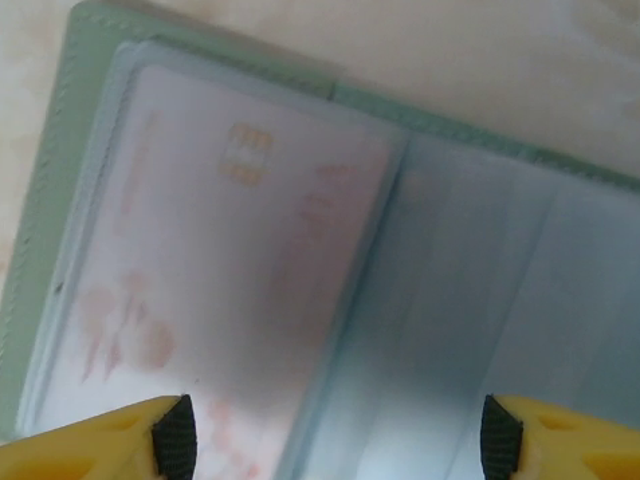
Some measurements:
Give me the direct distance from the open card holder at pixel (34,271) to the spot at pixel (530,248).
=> They're about 11.1 cm apart.
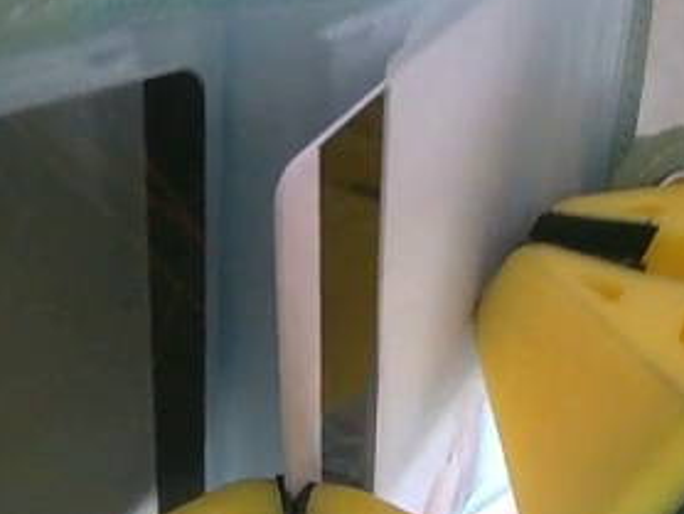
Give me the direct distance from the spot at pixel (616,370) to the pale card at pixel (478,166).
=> They're about 2.7 cm apart.
